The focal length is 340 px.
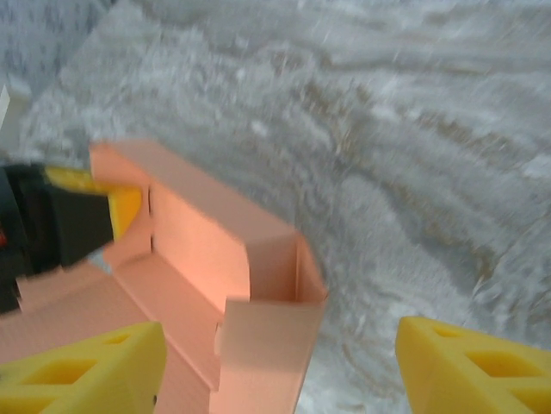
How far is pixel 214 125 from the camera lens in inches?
18.12

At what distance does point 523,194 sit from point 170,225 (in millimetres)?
328

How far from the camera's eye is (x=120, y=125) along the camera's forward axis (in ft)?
1.663

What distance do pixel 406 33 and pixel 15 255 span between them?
1.609 ft

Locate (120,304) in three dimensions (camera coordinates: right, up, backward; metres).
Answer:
(-0.114, -0.070, -0.242)

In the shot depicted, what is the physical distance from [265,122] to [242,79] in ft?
0.310

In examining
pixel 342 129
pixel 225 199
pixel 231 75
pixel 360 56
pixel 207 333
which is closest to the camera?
pixel 225 199

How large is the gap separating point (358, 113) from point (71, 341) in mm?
365

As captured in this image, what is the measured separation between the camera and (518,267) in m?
0.296

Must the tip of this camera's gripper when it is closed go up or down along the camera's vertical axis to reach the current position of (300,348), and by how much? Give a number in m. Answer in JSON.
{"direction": "down", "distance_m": 0.026}

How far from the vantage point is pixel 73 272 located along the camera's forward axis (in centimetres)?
25.4

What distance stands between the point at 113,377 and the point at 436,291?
0.300 metres

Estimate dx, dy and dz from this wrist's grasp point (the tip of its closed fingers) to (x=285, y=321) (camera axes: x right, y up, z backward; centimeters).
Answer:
(0.3, -1.3, -5.0)

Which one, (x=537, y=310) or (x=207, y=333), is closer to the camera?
(x=207, y=333)

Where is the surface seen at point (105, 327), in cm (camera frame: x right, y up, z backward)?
(-11.6, -8.1, -22.5)

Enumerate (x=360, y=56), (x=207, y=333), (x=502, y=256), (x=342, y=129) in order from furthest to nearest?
(x=360, y=56), (x=342, y=129), (x=502, y=256), (x=207, y=333)

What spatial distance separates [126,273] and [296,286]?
15.8cm

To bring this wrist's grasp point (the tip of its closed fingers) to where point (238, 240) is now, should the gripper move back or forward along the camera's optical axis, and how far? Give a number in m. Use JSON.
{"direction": "forward", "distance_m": 0.054}

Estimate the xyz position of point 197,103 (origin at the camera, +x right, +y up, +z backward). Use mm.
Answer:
(-115, 150, -486)

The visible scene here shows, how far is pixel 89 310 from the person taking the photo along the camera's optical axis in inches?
9.27

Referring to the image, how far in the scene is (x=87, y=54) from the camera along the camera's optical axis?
0.615 metres

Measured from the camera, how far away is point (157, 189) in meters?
0.254

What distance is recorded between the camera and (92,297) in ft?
0.806

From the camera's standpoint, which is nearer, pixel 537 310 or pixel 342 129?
pixel 537 310

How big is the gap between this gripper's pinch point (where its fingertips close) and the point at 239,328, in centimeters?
5.6

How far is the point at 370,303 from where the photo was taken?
12.35 inches

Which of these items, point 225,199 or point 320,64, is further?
point 320,64
